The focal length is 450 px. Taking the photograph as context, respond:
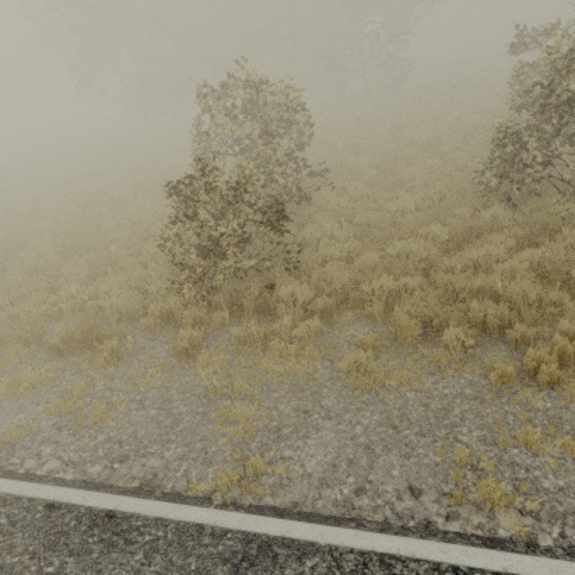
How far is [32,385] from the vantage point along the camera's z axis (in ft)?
21.5

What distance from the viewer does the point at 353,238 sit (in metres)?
10.0

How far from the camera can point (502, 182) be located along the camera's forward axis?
31.1 feet

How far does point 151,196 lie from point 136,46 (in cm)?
2252

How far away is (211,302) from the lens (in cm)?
794

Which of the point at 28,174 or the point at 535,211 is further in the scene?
the point at 28,174

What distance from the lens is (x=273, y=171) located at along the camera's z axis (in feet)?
33.4

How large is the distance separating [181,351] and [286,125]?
7.19 m

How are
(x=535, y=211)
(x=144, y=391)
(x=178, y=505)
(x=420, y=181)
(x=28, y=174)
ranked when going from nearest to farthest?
(x=178, y=505) → (x=144, y=391) → (x=535, y=211) → (x=420, y=181) → (x=28, y=174)

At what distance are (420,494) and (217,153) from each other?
8.23m

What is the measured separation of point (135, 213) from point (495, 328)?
36.7ft

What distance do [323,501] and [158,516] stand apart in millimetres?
1527

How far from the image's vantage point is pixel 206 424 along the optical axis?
5306 millimetres

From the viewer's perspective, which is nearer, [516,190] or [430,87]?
[516,190]

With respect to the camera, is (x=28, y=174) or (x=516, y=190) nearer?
(x=516, y=190)

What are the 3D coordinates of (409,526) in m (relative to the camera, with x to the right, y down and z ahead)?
(1.01, 2.01, 3.84)

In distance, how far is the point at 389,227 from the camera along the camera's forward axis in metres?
8.99

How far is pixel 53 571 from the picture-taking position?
146 inches

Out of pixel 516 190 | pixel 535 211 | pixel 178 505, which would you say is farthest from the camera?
pixel 516 190

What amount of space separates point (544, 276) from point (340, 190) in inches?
249
